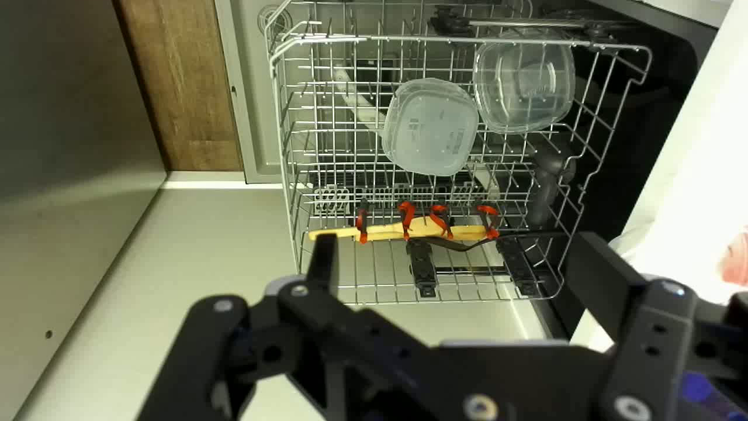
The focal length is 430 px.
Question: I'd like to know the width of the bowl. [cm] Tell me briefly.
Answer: Somewhere near 16 cm.

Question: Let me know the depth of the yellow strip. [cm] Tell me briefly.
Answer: Roughly 92 cm.

